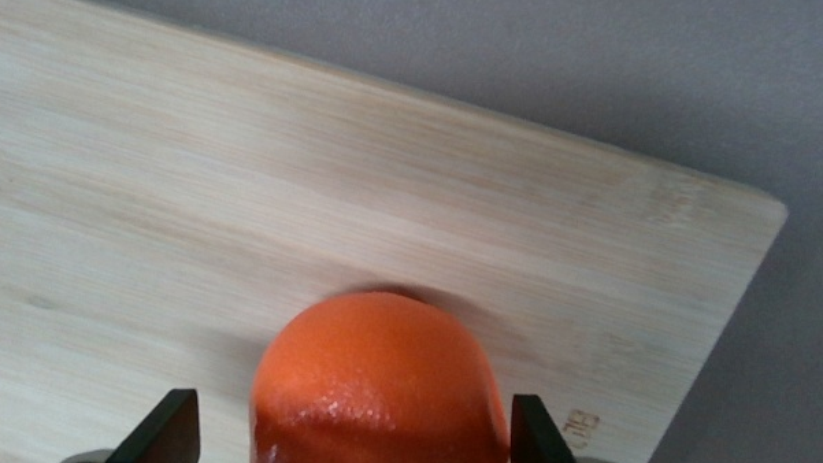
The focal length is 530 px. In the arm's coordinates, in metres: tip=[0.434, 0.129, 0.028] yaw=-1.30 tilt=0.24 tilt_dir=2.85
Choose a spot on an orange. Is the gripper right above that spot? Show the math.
Orange: pixel (378, 414)
Spot straight below the gripper: (355, 423)
Error right in the picture ≈ 0.012 m
Error up in the picture ≈ 0.024 m
Picture right, in the arm's axes = (cos(yaw), sin(yaw)) = (cos(-1.30), sin(-1.30)) = (0.267, -0.964)
Picture up, in the arm's axes = (-sin(yaw), cos(yaw)) = (0.964, 0.267)
Move = error right × picture right + error up × picture up = 0.012 × (0.267, -0.964) + 0.024 × (0.964, 0.267) = (0.026, -0.005) m
Target = tip + move = (0.434, 0.129) + (0.026, -0.005) = (0.460, 0.124) m
Length of the move = √(0.026² + (-0.005)²) = 0.026 m
Lined up (within 0.02 m)? 0.026 ≥ 0.02, so no
